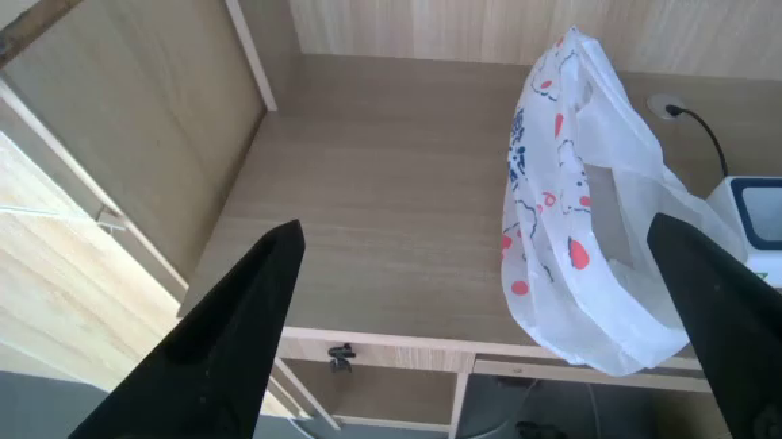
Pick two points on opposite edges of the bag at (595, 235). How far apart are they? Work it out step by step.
Physical size ≈ 27.4 cm
Edges: (513, 121), (678, 351)
Size in the image = √((678 − 513)² + (351 − 121)²) = 283 px
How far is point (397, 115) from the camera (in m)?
0.618
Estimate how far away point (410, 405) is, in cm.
96.1
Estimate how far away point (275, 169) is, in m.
0.559
